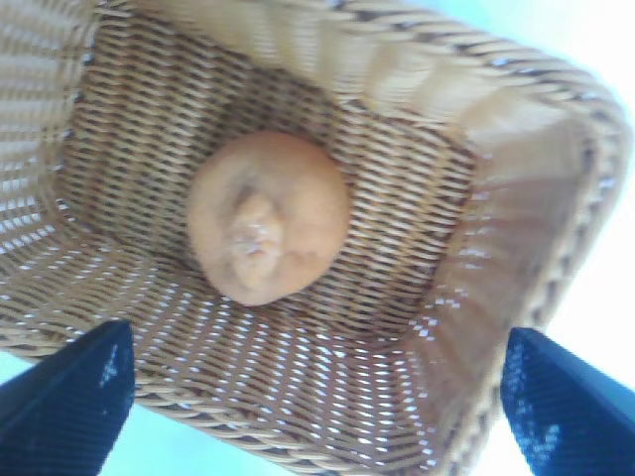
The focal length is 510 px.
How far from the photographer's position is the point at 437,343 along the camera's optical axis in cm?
25.5

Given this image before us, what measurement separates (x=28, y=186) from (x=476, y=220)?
0.23 metres

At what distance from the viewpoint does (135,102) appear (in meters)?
0.27

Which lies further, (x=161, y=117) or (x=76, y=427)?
(x=161, y=117)

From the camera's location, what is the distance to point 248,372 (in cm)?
24.7

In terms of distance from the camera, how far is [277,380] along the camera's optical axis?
0.25 metres

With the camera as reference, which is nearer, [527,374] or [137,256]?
[527,374]

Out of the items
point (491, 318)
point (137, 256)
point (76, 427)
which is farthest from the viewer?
point (137, 256)

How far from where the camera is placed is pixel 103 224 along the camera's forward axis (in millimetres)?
281

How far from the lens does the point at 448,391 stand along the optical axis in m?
0.23

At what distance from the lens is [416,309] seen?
279mm

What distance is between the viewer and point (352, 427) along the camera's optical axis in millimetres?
241

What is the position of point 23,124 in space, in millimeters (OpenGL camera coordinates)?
(-145, 50, -251)

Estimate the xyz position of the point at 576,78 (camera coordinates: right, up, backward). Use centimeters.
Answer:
(8.7, 5.1, -17.5)

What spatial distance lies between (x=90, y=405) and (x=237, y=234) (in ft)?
0.40

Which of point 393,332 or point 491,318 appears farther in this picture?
point 393,332

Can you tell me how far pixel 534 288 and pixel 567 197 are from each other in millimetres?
36

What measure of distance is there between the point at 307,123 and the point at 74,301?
0.14m

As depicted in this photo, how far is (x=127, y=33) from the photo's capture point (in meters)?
0.26

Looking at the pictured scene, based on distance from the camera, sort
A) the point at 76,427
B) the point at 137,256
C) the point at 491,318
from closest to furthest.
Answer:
the point at 76,427 → the point at 491,318 → the point at 137,256

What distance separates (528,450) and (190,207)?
180 mm

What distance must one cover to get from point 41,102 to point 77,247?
0.08m

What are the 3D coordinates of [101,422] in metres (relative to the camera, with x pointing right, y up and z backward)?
(-0.045, -0.040, -0.105)
